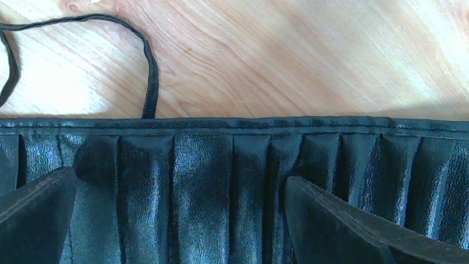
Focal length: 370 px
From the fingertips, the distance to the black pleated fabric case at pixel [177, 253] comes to 29 millimetres.
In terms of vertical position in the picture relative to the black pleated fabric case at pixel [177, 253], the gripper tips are further up.
